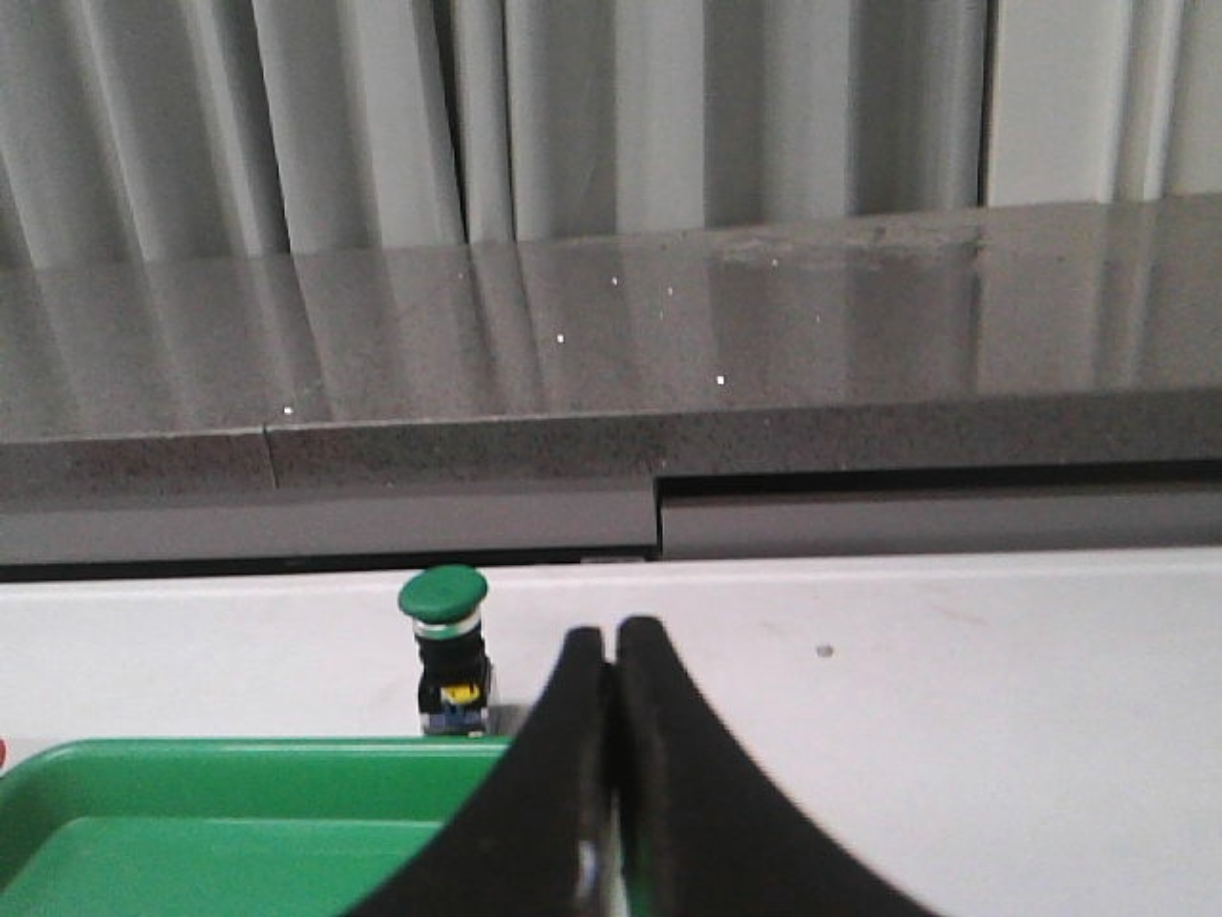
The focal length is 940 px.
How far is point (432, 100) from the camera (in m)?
1.11
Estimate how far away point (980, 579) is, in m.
0.52
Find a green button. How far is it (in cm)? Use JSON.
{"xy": [443, 593], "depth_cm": 39.8}
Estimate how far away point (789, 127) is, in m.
1.11
